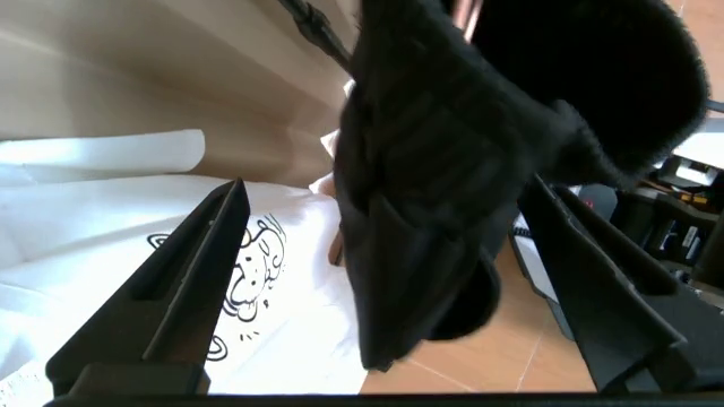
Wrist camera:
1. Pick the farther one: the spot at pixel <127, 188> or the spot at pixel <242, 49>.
the spot at pixel <242, 49>
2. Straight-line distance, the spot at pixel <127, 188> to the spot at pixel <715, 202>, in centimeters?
approx. 122 centimetres
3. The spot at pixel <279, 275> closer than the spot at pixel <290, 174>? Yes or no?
yes
